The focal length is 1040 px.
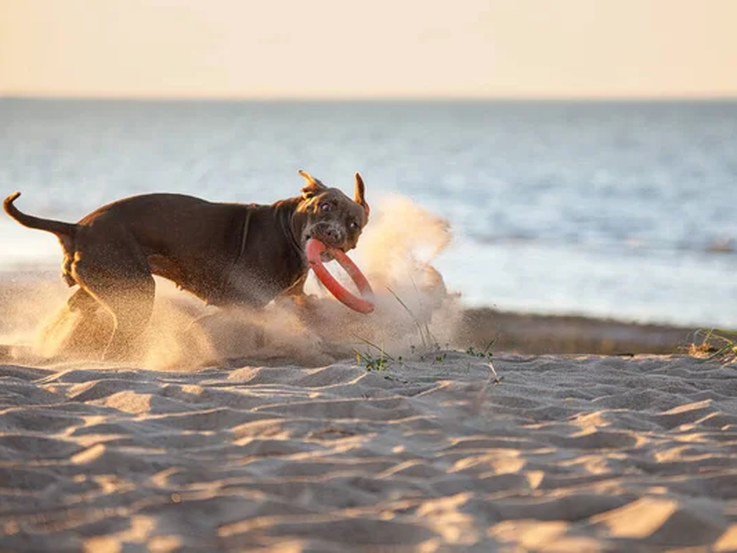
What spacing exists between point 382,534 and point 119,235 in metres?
3.97

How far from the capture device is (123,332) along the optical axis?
23.6ft

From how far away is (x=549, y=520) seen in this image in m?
3.91

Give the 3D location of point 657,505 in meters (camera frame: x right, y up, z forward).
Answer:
(1.08, -0.86, 3.90)

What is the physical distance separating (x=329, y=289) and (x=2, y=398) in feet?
8.05

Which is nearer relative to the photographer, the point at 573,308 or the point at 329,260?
the point at 329,260

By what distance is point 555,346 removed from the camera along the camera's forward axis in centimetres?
1153

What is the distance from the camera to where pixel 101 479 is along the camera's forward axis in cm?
426

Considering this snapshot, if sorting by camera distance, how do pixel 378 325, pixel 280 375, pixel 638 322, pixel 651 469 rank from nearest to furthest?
pixel 651 469 → pixel 280 375 → pixel 378 325 → pixel 638 322

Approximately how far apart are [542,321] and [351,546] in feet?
32.5

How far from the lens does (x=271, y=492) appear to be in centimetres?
414

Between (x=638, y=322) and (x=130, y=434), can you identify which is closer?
(x=130, y=434)

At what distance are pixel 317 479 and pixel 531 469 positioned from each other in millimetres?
914

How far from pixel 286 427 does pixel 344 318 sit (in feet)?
9.03

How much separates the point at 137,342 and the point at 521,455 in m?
3.53

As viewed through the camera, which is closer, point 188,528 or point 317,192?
point 188,528

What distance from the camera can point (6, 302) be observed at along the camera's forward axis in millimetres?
9792

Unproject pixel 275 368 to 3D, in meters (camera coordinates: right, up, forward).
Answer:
(-0.58, -0.57, 6.51)

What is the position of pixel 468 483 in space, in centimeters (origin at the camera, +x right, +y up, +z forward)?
(41, -85, 428)

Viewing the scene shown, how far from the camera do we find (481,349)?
8.71 meters

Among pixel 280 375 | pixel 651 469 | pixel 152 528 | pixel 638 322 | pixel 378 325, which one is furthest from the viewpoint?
pixel 638 322

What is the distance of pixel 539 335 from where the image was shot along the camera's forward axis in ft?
40.5

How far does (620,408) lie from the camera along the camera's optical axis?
5795 mm
